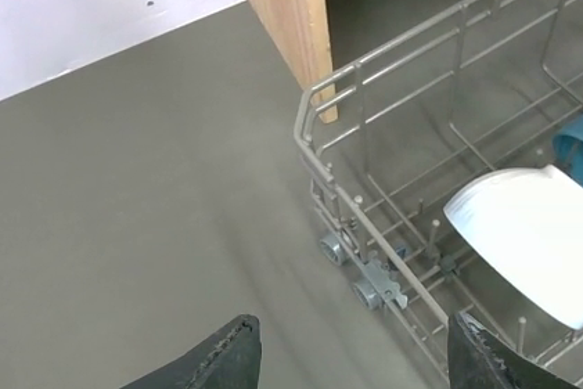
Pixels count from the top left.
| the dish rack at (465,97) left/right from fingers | 4.3 inches right |
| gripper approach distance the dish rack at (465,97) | 14.8 inches |
